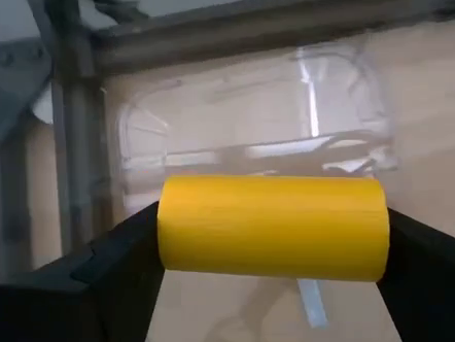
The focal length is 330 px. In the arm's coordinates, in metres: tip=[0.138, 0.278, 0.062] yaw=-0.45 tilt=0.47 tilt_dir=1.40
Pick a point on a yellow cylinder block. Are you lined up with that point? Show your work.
Yellow cylinder block: at (272, 228)
Spot straight below the gripper: (263, 222)
Offset right in the image ≈ 0.003 m
Offset up in the image ≈ 0.000 m
Image right, in the arm's axes = (cos(yaw), sin(yaw)) = (cos(-0.45), sin(-0.45)) = (0.900, -0.435)
Image up, in the arm's axes = (-sin(yaw), cos(yaw)) = (0.435, 0.900)
Move = offset right · image right + offset up · image up = 0.003 · (0.900, -0.435) + 0.000 · (0.435, 0.900) = (0.003, -0.001) m
New position = tip + move = (0.138, 0.278) + (0.003, -0.001) = (0.141, 0.277) m
Distance to move = √(0.003² + (-0.001)²) = 0.003 m
Lined up (within 0.02 m)? 0.003 < 0.02, so yes
